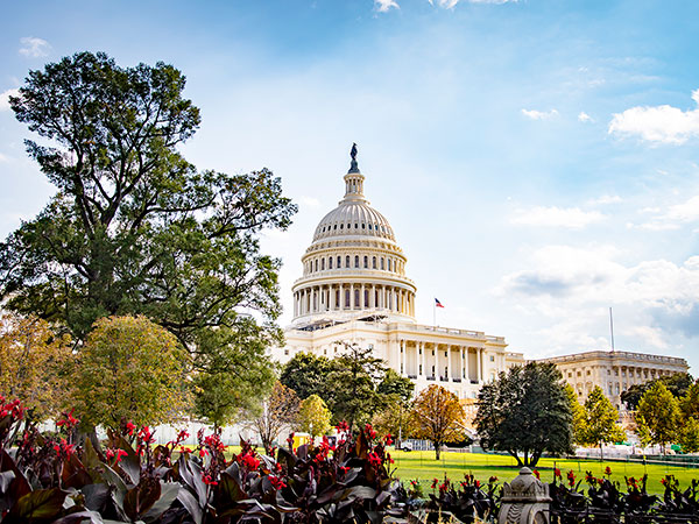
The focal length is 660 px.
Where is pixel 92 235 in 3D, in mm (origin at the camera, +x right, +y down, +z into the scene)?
(-14396, -1469, 37031)

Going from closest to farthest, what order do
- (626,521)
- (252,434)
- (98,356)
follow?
(626,521) < (98,356) < (252,434)

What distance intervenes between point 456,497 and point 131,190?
31186mm

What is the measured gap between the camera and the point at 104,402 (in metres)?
29.0

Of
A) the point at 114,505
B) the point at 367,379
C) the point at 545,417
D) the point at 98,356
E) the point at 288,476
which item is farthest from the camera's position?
the point at 367,379

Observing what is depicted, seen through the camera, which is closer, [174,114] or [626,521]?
[626,521]

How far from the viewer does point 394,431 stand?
64.8 meters

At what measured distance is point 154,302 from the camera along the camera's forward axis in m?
37.1

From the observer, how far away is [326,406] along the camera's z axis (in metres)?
68.6

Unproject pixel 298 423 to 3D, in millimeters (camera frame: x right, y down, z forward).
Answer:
(-4882, 15544, 63656)

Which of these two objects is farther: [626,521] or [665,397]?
[665,397]

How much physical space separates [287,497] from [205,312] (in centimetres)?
3054

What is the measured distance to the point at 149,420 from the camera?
29172 millimetres

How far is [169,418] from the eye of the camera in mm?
31047

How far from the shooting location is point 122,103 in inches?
1444

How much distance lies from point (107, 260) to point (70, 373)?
7.26m

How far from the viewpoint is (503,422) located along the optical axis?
47531 mm

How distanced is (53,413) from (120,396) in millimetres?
4808

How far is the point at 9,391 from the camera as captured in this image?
27.5 meters

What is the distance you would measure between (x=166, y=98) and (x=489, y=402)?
32.2m

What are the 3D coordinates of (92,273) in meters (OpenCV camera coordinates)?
(-14.30, 0.62, 36.78)

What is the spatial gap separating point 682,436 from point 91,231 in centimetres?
5734
